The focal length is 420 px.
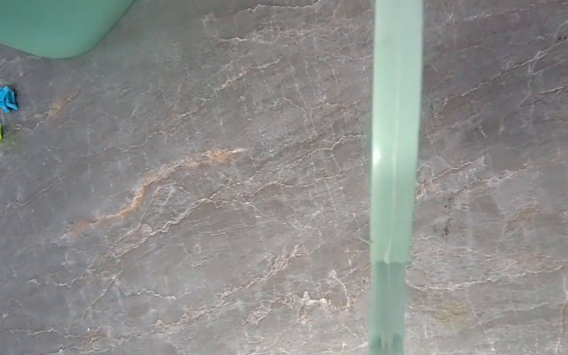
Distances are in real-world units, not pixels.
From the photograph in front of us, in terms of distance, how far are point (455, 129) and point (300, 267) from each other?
14.2 centimetres

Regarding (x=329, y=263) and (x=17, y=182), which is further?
(x=17, y=182)

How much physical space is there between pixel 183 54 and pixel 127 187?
111 millimetres

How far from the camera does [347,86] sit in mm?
299

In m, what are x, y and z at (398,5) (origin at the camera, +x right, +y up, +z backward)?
(0.024, 0.033, -0.086)

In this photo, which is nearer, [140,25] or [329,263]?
[329,263]

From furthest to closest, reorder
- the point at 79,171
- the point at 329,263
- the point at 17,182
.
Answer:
the point at 17,182
the point at 79,171
the point at 329,263

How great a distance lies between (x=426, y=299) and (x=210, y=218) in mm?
174

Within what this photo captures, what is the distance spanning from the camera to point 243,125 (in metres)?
0.335

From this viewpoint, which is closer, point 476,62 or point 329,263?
point 476,62

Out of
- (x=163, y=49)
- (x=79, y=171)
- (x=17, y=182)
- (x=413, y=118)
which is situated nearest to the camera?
(x=413, y=118)

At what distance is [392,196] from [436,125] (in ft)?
0.656

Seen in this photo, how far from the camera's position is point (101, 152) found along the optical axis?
0.394m

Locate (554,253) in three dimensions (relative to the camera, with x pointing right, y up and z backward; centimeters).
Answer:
(16.6, -4.3, -22.5)

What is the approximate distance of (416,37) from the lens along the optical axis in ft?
0.271

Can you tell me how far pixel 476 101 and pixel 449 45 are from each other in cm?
4.1

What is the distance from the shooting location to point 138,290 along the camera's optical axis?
1.193 ft

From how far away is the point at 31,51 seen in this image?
0.389 m

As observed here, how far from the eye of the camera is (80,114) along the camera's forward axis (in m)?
0.408

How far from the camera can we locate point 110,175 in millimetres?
387

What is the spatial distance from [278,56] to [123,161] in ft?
0.507

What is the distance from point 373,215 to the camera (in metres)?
0.091

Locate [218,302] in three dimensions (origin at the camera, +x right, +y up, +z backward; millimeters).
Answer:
(-46, -89, -329)
